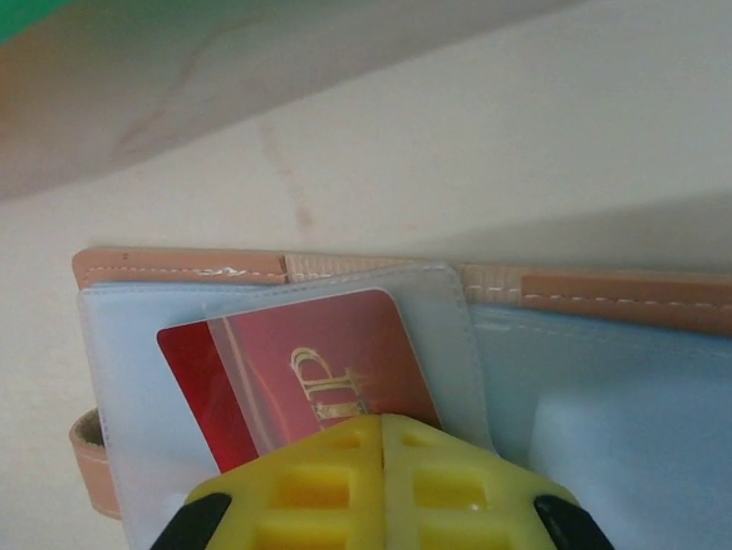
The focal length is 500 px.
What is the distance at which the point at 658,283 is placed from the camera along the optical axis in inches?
2.62

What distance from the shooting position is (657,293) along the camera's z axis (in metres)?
0.067

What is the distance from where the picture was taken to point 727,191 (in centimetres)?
6.1

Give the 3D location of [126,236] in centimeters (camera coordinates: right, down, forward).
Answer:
(-5.3, -0.9, 11.0)

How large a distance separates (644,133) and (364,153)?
40 mm

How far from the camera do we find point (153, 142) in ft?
0.318

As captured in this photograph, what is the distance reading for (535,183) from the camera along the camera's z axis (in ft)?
0.230

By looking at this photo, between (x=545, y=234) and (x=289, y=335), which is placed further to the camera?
(x=289, y=335)

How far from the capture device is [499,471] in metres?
0.069

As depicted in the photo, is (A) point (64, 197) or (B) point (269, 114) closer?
(B) point (269, 114)

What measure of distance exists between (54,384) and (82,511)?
0.166 feet

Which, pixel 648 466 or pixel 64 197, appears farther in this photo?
pixel 64 197

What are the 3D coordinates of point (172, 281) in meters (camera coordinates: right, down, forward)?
(-0.042, 0.001, 0.107)

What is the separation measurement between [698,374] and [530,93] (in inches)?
1.84

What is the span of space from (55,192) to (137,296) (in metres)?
0.032

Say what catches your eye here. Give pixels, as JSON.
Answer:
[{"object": "clear sleeve", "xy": [114, 340]}]

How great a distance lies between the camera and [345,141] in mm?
80

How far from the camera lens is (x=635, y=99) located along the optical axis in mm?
61
